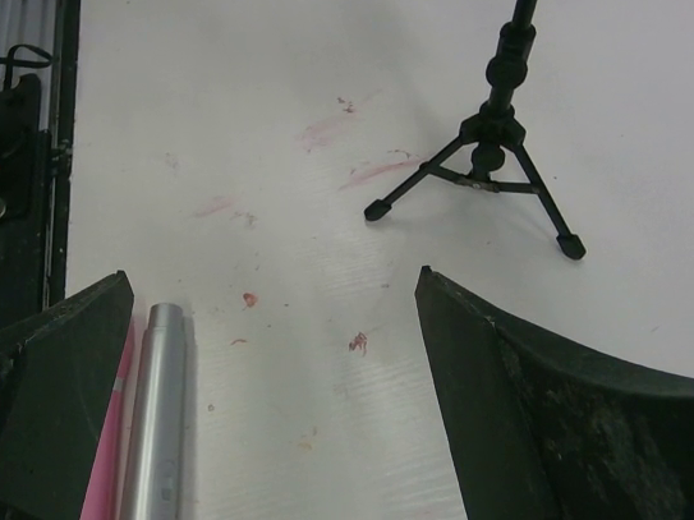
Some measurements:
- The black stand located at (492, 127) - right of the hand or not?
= Yep
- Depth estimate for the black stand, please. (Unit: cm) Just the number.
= 33.7
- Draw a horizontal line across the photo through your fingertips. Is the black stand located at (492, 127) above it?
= Yep
